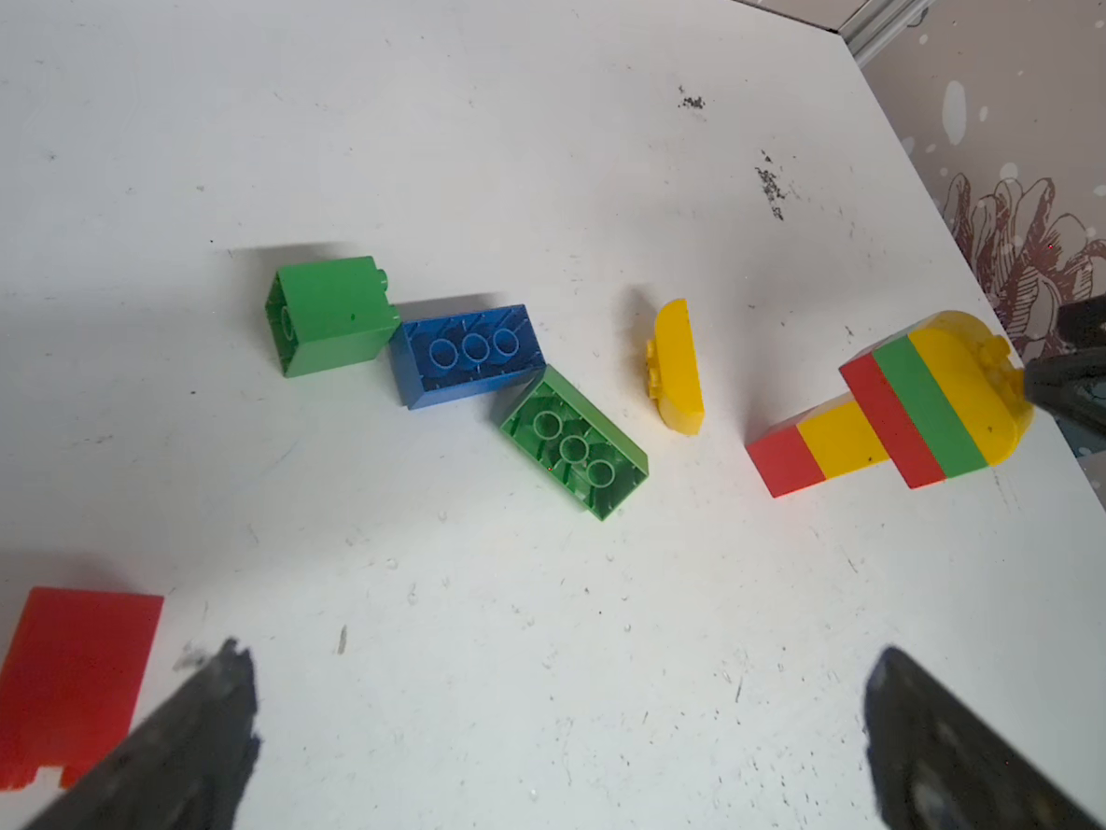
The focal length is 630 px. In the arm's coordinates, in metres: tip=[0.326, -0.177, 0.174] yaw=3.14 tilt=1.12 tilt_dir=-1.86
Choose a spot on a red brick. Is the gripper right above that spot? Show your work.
Red brick: pixel (66, 685)
Spot straight below the gripper: (317, 723)
Gap right in the picture ≈ -0.071 m
Gap up in the picture ≈ 0.006 m
Picture right, in the arm's axes = (cos(yaw), sin(yaw)) = (cos(3.14), sin(3.14)) = (-1.000, 0.002)
Picture up, in the arm's axes = (-sin(yaw), cos(yaw)) = (-0.002, -1.000)
Move = gap right × picture right + gap up × picture up = -0.071 × (-1.000, 0.002) + 0.006 × (-0.002, -1.000) = (0.071, -0.006) m
New position = tip + move = (0.326, -0.177) + (0.071, -0.006) = (0.397, -0.183) m
Distance to move = √(0.071² + (-0.006)²) = 0.071 m
Lined up (within 0.02 m)? 0.071 ≥ 0.02, so no
